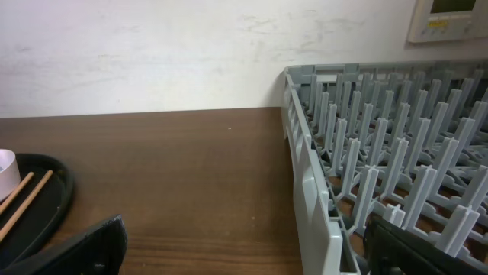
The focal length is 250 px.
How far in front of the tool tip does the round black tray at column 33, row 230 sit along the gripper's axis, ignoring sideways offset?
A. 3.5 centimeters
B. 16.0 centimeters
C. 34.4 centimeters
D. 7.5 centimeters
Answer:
B.
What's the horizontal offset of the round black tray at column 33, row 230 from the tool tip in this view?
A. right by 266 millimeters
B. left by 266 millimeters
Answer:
B.
